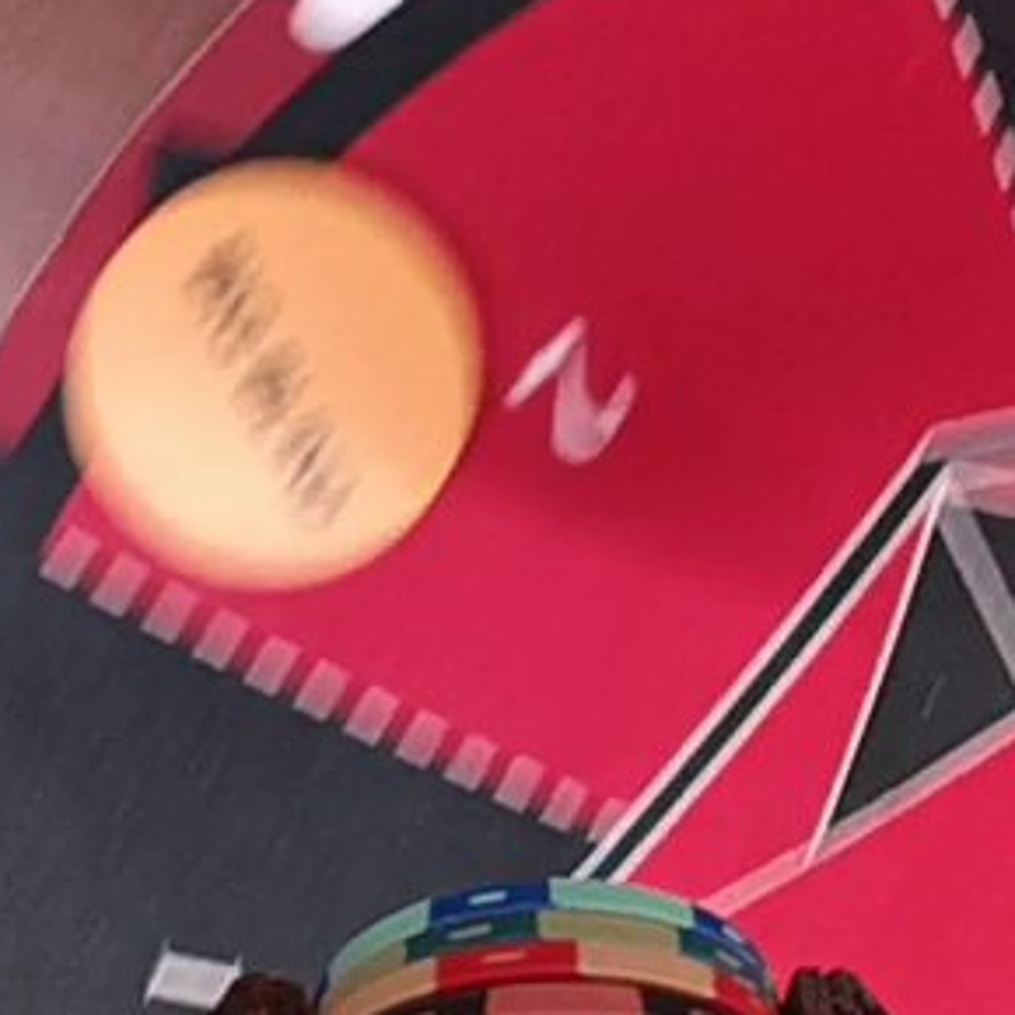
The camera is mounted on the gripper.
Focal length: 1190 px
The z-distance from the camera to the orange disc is 0.140 m.
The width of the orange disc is 0.049 m.
